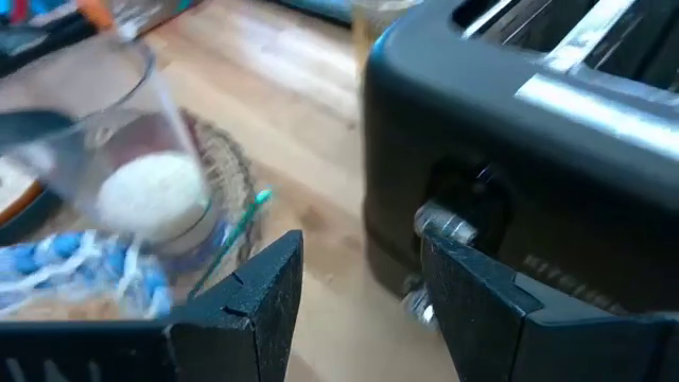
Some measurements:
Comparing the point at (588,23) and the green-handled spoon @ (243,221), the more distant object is the green-handled spoon @ (243,221).
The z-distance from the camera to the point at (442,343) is 21.5 cm.
